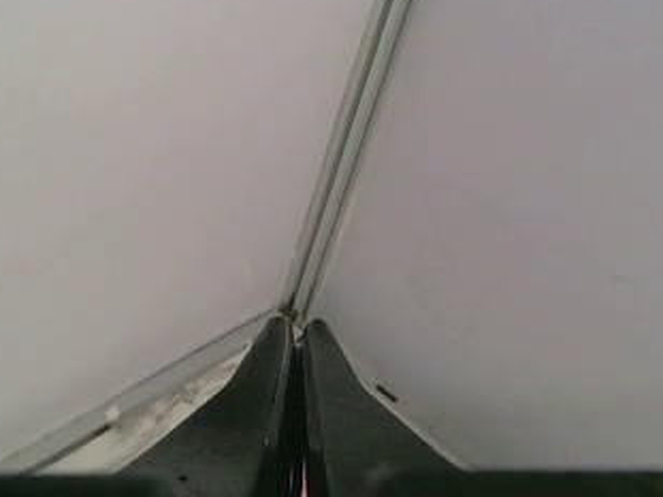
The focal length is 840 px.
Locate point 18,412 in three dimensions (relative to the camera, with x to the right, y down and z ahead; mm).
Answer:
(-285, 149, 754)

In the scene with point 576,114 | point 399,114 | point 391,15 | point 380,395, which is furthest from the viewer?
point 380,395

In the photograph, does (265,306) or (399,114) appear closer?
(399,114)

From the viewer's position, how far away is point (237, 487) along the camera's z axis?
7.5 centimetres

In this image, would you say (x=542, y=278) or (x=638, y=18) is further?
(x=542, y=278)

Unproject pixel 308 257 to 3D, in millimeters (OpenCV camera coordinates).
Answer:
(-29, 10, 1009)

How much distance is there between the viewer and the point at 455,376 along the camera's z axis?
0.95 metres

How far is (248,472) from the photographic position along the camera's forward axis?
0.08m

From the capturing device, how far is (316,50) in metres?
0.79

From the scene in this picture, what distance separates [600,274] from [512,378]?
0.17 meters

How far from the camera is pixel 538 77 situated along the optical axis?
0.76 m

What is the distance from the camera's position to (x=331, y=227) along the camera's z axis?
0.98 m

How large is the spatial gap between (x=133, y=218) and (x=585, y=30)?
423mm

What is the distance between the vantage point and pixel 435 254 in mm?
907

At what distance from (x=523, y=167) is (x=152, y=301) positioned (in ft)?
1.26

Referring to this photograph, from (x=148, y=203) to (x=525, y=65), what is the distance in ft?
1.19

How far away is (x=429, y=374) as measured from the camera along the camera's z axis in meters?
0.97

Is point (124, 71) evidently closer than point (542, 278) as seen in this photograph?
Yes

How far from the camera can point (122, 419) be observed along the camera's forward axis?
0.83 meters

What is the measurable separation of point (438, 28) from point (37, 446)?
21.83 inches

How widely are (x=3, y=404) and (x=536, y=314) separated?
0.52 meters

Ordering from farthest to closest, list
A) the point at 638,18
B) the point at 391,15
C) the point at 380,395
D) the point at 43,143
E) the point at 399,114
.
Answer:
the point at 380,395 > the point at 399,114 > the point at 391,15 > the point at 638,18 > the point at 43,143

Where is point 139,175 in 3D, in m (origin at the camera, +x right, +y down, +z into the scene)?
(-0.161, -0.061, 0.694)
